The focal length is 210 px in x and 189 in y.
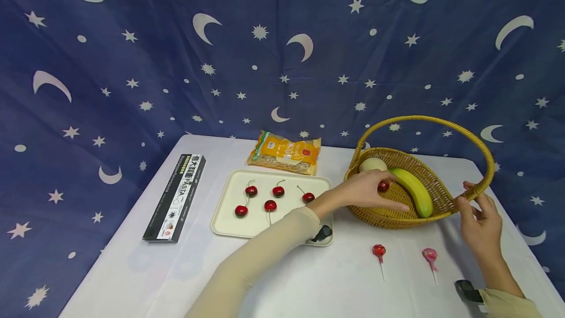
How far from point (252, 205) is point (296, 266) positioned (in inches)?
7.72

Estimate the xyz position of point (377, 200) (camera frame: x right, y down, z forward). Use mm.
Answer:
(186, 90, 414)

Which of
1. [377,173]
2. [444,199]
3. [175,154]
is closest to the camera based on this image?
[377,173]

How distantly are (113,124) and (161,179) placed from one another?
0.193 m

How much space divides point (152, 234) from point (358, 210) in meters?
0.491

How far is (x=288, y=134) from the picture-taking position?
734 millimetres

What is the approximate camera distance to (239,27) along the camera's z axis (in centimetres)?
45.1

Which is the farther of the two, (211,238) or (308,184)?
(308,184)

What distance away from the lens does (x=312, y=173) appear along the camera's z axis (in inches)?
24.96

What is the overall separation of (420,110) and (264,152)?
0.469 m

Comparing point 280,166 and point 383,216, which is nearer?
point 383,216

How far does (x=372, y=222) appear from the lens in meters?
0.525

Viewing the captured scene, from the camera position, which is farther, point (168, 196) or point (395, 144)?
point (395, 144)

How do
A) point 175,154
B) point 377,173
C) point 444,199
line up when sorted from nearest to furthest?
point 377,173 → point 444,199 → point 175,154

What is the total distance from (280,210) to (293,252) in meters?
0.122

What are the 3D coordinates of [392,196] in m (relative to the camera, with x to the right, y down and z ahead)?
(0.310, 0.116, 0.594)

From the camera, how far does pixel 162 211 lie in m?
0.515

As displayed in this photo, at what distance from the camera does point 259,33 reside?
0.461 metres

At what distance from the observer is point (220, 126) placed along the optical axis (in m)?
0.716

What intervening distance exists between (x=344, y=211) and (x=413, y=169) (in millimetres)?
252

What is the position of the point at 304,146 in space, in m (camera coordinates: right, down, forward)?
(0.070, -0.047, 0.678)

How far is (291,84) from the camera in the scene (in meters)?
0.564

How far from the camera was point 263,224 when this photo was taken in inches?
21.04
